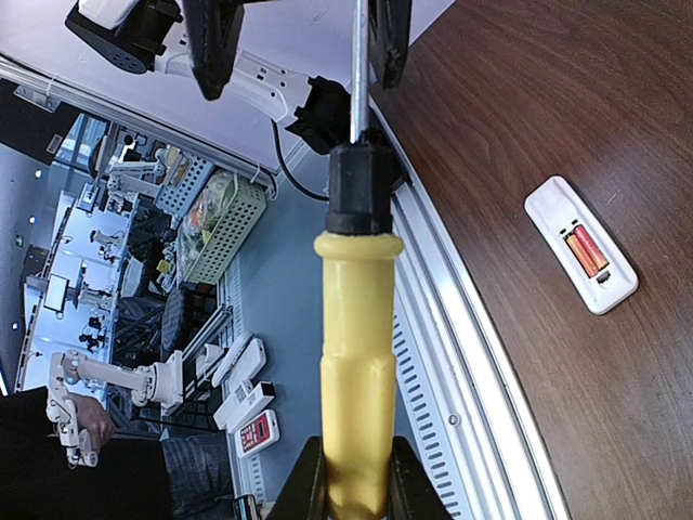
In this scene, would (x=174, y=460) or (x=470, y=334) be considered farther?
(x=174, y=460)

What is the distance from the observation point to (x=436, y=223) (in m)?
0.420

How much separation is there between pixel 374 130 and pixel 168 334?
4.683 ft

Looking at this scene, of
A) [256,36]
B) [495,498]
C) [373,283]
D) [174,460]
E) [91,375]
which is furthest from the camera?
[174,460]

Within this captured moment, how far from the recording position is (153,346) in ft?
9.024

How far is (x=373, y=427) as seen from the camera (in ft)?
0.247

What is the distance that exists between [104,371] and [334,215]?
0.927m

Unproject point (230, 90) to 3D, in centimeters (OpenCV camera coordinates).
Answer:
(-14.8, -20.3, 39.9)

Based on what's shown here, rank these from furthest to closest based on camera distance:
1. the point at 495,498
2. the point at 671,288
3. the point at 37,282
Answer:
the point at 37,282 → the point at 495,498 → the point at 671,288

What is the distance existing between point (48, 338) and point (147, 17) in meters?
3.407

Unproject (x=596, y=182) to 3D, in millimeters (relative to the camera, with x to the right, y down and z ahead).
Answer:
(226, -70, 284)

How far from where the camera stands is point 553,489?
0.234 metres

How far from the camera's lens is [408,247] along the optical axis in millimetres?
442

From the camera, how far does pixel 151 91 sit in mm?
570

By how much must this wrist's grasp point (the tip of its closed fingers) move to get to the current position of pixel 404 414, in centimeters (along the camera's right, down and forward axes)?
(5.5, 11.5, 28.0)

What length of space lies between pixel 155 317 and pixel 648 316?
10.763 ft

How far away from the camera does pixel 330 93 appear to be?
441 mm

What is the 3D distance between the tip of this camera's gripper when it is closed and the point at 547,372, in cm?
25.3

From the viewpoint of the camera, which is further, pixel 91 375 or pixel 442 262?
pixel 91 375

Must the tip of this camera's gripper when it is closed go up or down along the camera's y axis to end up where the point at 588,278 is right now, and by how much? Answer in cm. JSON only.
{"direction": "up", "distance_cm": 3.7}

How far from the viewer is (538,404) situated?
0.273 meters

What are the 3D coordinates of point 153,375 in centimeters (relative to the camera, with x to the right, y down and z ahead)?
(-51.6, 30.5, 82.7)

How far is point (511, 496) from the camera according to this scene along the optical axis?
0.257 meters

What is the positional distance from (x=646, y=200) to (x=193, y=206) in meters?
0.822

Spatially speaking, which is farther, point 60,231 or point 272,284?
point 60,231

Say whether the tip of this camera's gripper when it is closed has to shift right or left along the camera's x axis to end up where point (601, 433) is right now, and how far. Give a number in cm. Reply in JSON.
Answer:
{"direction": "right", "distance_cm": 19.7}

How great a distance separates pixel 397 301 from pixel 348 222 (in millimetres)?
367
